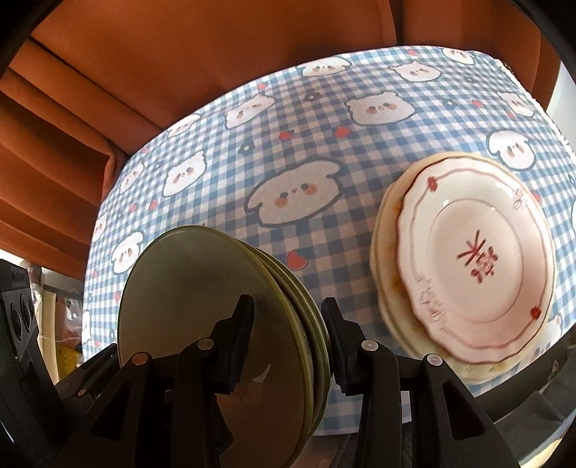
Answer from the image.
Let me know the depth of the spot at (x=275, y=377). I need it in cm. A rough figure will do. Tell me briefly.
Depth: 11 cm.
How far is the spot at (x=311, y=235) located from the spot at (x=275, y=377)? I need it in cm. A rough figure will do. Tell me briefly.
approx 15 cm
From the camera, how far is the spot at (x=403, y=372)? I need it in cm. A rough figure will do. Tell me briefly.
About 6 cm.
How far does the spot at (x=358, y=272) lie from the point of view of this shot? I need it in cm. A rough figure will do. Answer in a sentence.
Its depth is about 20 cm.
